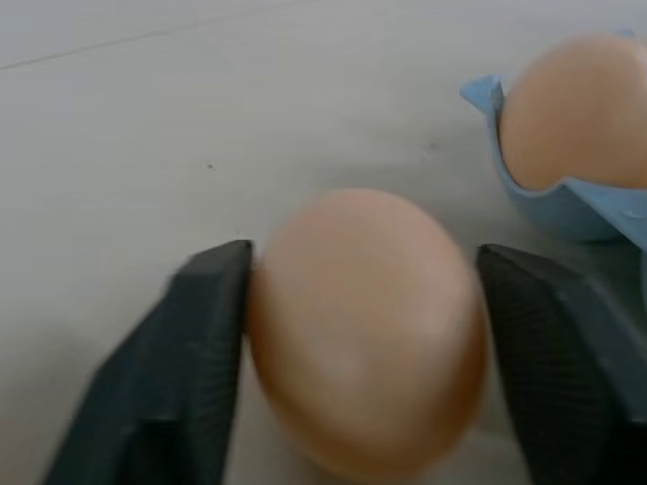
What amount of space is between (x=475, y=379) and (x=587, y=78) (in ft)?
0.223

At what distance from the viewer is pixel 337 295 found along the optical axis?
0.273 ft

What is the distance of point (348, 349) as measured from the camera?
79 mm

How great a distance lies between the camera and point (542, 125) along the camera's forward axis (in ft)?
0.378

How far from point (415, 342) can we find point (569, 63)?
0.243 feet

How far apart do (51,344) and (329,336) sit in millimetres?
64

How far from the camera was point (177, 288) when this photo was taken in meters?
0.078

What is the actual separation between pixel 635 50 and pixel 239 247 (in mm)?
91

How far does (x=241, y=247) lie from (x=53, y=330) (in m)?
0.048

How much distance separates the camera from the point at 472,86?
13.7cm

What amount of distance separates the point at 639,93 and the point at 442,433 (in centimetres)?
7.7

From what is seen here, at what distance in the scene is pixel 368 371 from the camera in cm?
7.8

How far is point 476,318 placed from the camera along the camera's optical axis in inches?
3.45

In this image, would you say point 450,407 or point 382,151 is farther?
point 382,151

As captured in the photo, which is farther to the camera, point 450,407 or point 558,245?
point 558,245

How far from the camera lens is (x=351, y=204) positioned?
0.318ft

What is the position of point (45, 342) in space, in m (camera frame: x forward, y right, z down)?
(0.110, -0.057, 0.021)

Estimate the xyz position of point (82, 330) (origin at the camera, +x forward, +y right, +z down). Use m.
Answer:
(0.111, -0.050, 0.018)

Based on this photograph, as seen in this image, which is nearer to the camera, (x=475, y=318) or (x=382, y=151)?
(x=475, y=318)

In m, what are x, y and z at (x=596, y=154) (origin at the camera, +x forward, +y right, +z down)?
(0.107, 0.056, -0.018)

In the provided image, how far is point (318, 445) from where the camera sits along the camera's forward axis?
82 mm
